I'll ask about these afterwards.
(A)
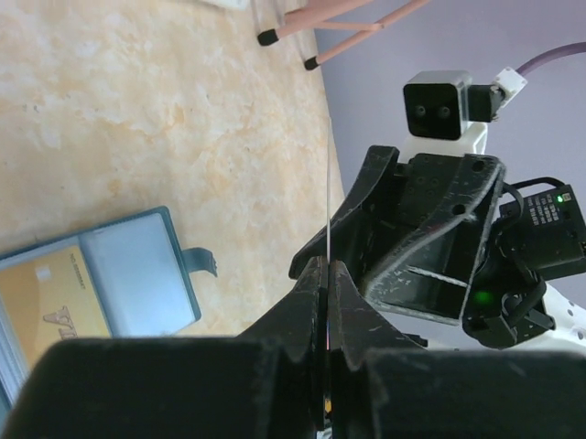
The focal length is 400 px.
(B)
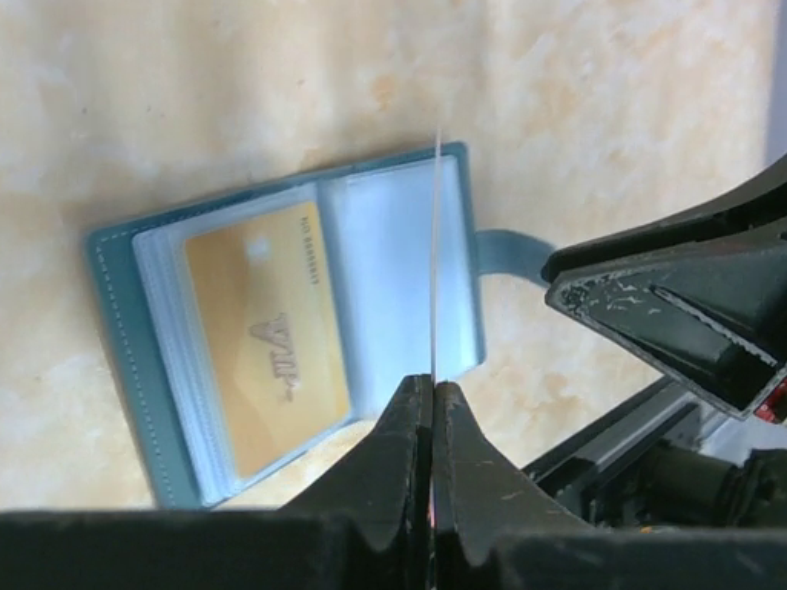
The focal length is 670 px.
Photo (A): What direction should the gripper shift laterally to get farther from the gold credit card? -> right
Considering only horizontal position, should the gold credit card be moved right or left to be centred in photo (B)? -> right
